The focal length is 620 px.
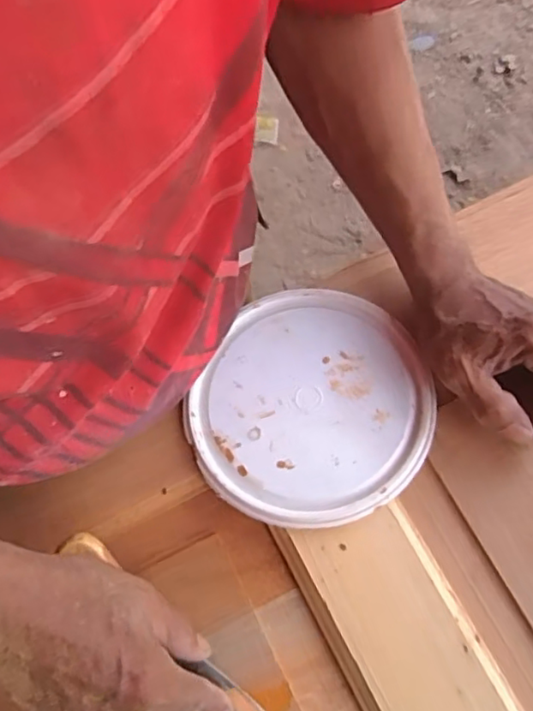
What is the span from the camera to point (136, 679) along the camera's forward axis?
0.975 ft

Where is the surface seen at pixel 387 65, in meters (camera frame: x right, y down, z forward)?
(0.075, -0.177, 0.394)

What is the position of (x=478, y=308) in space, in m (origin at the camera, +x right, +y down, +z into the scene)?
(0.141, -0.031, 0.406)

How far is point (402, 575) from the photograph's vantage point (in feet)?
1.305

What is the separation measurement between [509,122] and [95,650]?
1.581 metres

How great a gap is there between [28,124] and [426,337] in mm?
294

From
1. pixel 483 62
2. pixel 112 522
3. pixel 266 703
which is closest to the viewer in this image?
pixel 266 703

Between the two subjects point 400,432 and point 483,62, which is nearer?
point 400,432

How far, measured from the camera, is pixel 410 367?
0.446 m

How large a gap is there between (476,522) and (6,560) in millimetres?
292

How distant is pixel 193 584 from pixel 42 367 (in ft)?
0.607

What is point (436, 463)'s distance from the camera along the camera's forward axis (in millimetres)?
431

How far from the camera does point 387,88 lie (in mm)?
397

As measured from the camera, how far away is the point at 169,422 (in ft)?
1.485

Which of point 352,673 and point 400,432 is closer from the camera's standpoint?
point 352,673

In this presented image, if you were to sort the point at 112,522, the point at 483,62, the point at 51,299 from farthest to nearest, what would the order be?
the point at 483,62 → the point at 112,522 → the point at 51,299

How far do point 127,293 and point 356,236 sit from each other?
45.48 inches

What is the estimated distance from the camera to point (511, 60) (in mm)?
1580

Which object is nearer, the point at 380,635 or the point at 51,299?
the point at 51,299

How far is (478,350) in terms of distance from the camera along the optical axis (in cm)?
39.9

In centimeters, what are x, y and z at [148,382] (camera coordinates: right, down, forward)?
(-7.2, 1.7, 38.6)

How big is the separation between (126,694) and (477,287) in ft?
1.065

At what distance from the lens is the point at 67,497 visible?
44.0 cm
